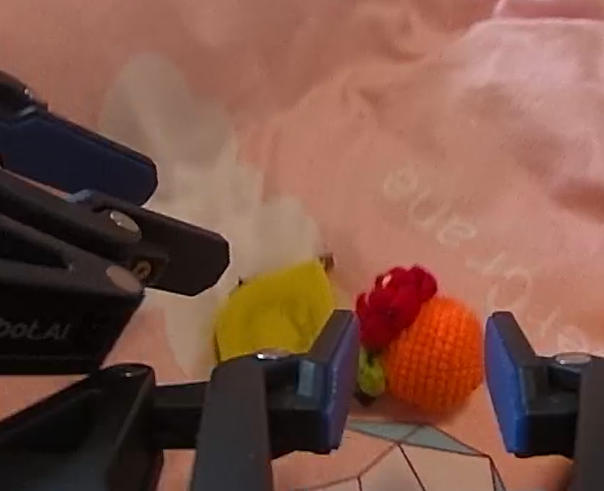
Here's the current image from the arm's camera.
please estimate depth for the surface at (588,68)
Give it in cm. Close to 32.2 centimeters.
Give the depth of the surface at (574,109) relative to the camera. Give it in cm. It's roughly 30.6 centimeters from the lens.
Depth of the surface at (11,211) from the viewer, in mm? Its depth is about 105 millimeters.
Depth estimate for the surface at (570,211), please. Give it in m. Estimated at 0.292 meters.
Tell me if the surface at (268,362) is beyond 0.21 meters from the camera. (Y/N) N
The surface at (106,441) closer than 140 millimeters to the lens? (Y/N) Y
